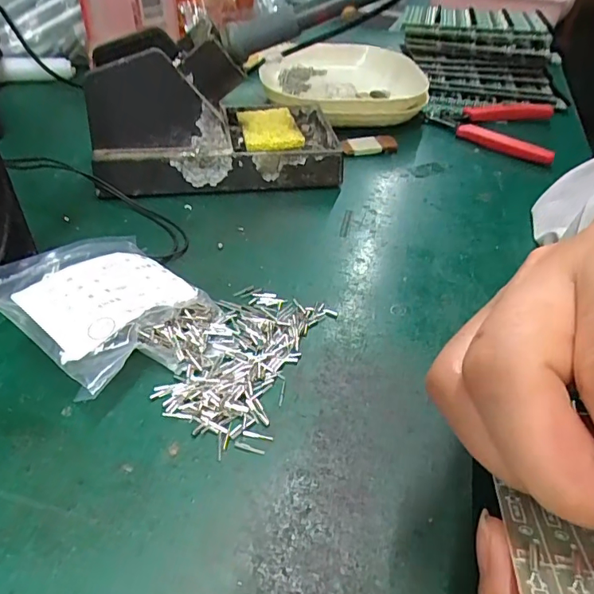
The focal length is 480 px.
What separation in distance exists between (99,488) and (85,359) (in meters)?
0.05

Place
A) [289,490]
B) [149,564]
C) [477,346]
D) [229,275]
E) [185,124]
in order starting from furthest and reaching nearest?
1. [185,124]
2. [229,275]
3. [289,490]
4. [149,564]
5. [477,346]

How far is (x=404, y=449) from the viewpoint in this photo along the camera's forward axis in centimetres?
19.2

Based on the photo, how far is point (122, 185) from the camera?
0.30m

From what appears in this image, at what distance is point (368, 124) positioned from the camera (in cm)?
39.6

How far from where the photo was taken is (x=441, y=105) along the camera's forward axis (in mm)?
448

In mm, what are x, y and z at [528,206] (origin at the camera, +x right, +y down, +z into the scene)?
(157, -61, 327)

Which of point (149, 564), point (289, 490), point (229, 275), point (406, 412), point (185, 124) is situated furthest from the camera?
point (185, 124)

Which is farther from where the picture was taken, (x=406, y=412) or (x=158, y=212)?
(x=158, y=212)

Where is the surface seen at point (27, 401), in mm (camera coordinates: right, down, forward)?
(-110, 43, 197)

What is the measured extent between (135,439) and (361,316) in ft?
0.39

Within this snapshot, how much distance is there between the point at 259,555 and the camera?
16.1 centimetres

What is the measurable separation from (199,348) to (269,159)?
14.5 cm

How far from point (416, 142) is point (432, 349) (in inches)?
8.98

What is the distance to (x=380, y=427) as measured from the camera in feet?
0.65

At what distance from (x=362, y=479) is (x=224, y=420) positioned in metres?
0.06

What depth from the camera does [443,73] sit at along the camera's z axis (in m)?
0.47

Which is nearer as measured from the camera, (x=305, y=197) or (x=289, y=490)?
(x=289, y=490)

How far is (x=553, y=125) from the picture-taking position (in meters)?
0.45

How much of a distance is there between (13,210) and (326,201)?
183 millimetres

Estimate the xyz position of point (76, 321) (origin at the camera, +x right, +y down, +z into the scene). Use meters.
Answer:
(-0.091, 0.010, 0.198)

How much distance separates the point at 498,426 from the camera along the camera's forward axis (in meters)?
0.11

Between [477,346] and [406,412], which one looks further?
[406,412]
